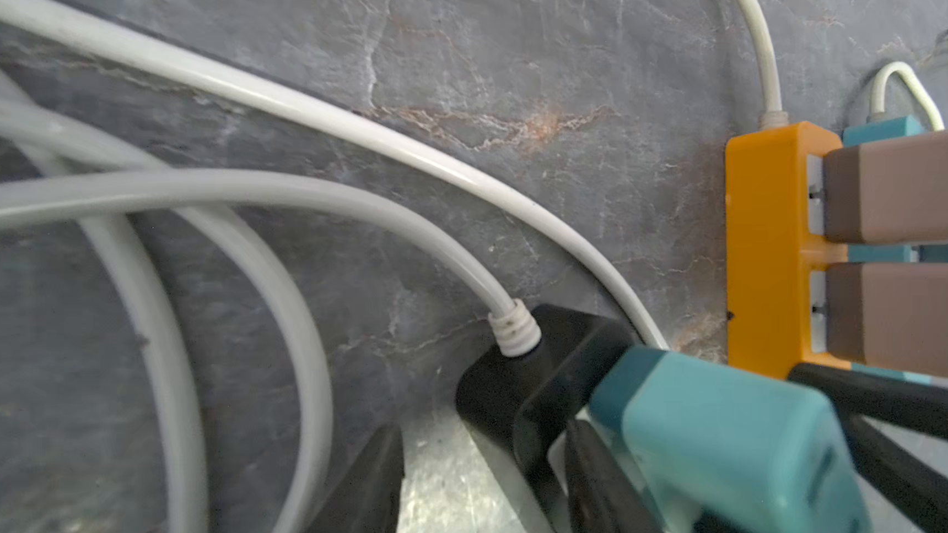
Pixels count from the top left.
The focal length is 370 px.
Question: Which way does the teal two-port USB plug travel if it's shoved outward, away from the photo's middle, right or left?
Answer: right

Question: Were the photo printed and hung upside down on a wall, which of the orange strip or the teal two-port USB plug would be seen nearer the ceiling?
Answer: the teal two-port USB plug

Question: Starting at the camera, which would the arm touch after the shorter straight move, the teal two-port USB plug or the orange strip?
Answer: the teal two-port USB plug

Question: Comparing closeness to the camera, which of these claims is accurate: the teal two-port USB plug is nearer or the orange strip is nearer?
Answer: the teal two-port USB plug is nearer

Question: If the orange strip were moved farther out on its current side of the gripper, which way would it go in the image, left or right?
Answer: right

Question: Does the orange strip lie within pixel columns 0 to width / 2?
Answer: no

